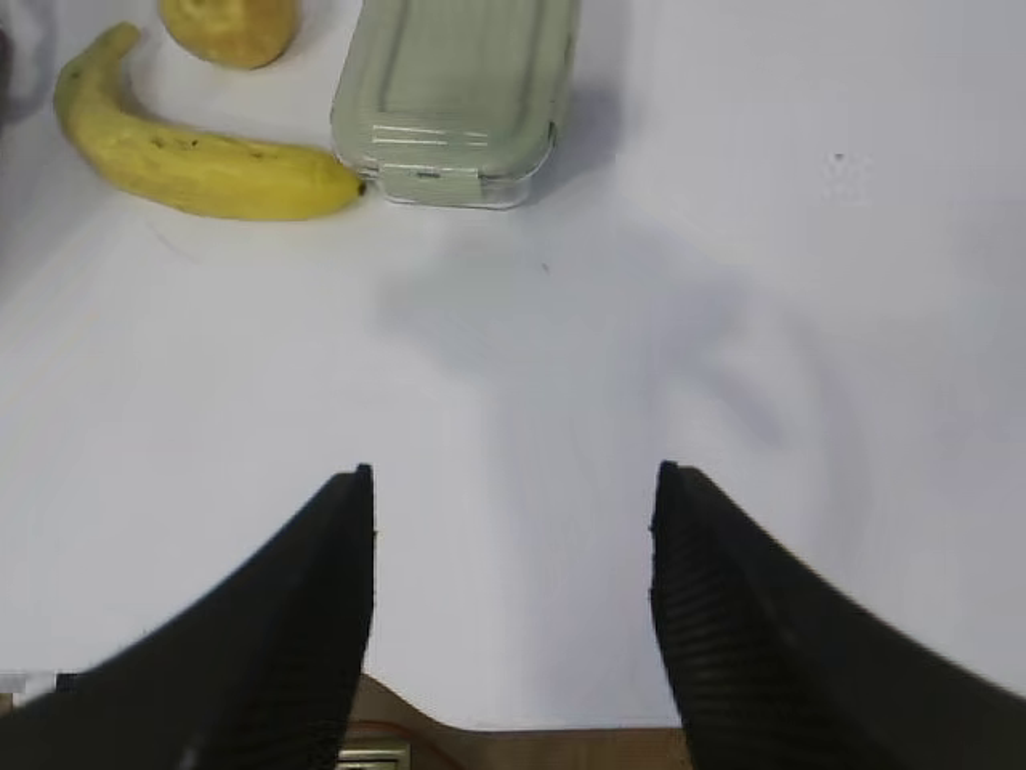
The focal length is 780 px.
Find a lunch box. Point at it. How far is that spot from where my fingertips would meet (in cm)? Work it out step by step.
Where the fingertips would meet: pixel (508, 520), depth: about 12.1 cm
Lunch box: pixel (459, 90), depth: about 35.2 cm
Forward = object depth - fingertip depth = 35.2 - 12.1 = 23.1 cm
Right of the fingertips: about -2.4 cm
Down from the fingertips: about -14.4 cm
Straight-line distance = sqrt(forward^2 + right^2 + down^2) = sqrt(23.1^2 + (-2.4)^2 + (-14.4)^2) = 27.3 cm
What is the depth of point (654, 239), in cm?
37.5
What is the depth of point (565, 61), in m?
0.36
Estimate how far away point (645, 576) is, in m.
0.32
